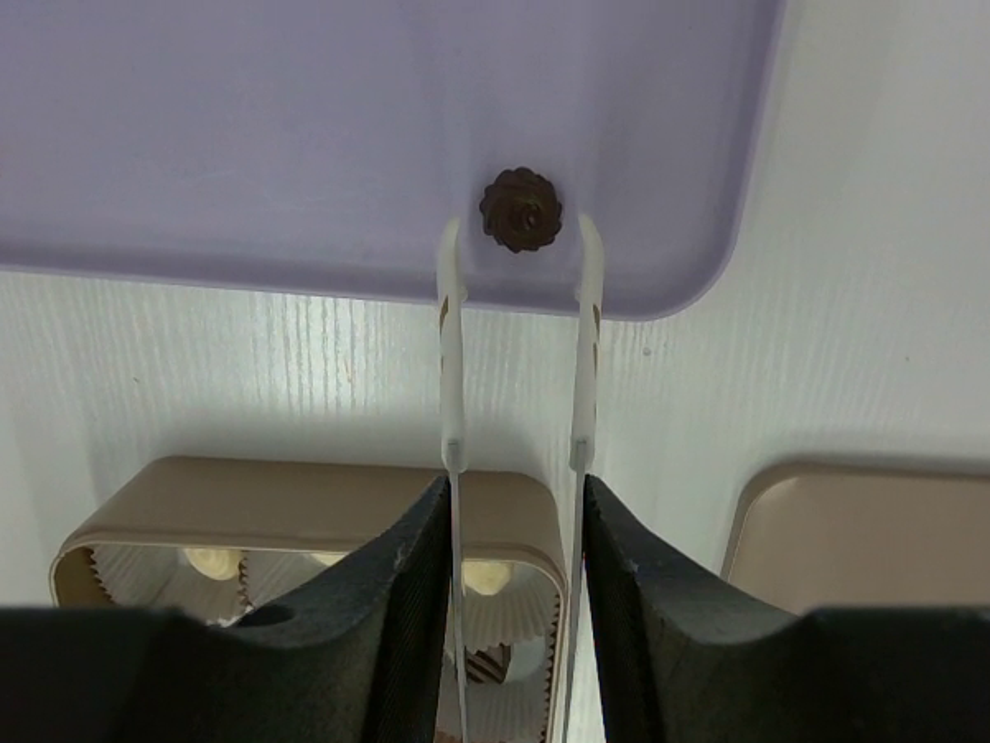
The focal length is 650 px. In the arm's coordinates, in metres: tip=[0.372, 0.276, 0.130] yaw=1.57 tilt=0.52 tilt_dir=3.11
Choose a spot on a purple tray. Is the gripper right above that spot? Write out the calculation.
Purple tray: pixel (247, 144)
Where the gripper would land: (511, 351)
Error right in the image ≈ -0.091 m
Error up in the image ≈ 0.078 m
Image right, in the arm's axes = (cos(yaw), sin(yaw)) = (cos(1.57), sin(1.57)) = (0.001, 1.000)
Image up, in the arm's axes = (-sin(yaw), cos(yaw)) = (-1.000, 0.001)
Move = error right × image right + error up × image up = -0.091 × (0.001, 1.000) + 0.078 × (-1.000, 0.001) = (-0.078, -0.091) m
New position = tip + move = (0.372, 0.276) + (-0.078, -0.091) = (0.294, 0.185) m
Length of the move = √((-0.078)² + (-0.091)²) = 0.120 m
Lined up (within 0.02 m)? 0.120 ≥ 0.02, so no
